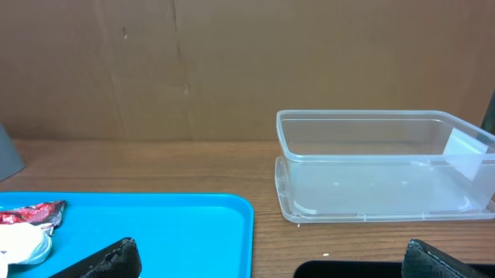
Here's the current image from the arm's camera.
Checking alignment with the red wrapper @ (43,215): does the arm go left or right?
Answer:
left
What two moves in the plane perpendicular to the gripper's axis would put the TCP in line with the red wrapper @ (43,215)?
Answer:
left 29.9 centimetres / down 15.3 centimetres
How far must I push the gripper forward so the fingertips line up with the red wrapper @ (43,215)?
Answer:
21.7 centimetres
